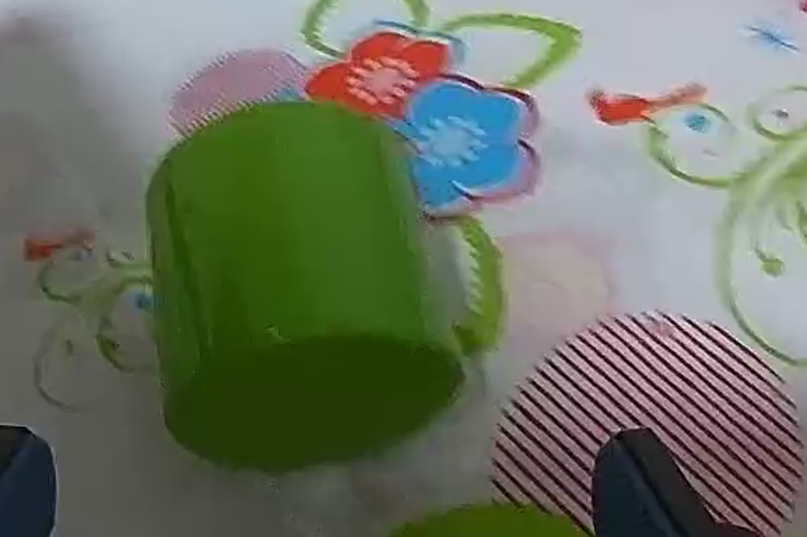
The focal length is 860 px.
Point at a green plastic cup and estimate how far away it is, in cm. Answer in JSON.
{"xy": [308, 344], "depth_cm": 12.1}
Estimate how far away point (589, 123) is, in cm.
20.1
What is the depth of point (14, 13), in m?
0.270
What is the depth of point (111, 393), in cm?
17.3
